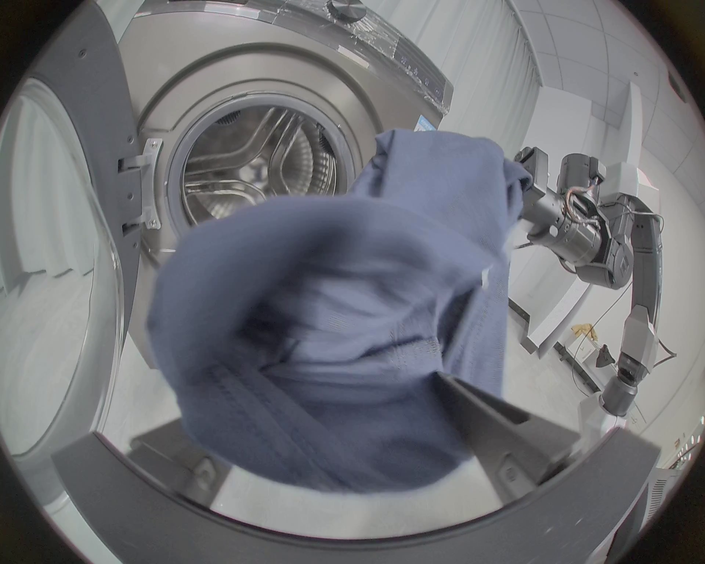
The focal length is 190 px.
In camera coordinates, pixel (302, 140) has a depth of 48 cm.
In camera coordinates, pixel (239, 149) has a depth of 39 cm.
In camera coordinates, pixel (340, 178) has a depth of 33 cm.
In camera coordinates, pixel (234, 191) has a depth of 46 cm.
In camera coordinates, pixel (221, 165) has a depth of 40 cm.
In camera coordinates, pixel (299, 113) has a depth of 22 cm.
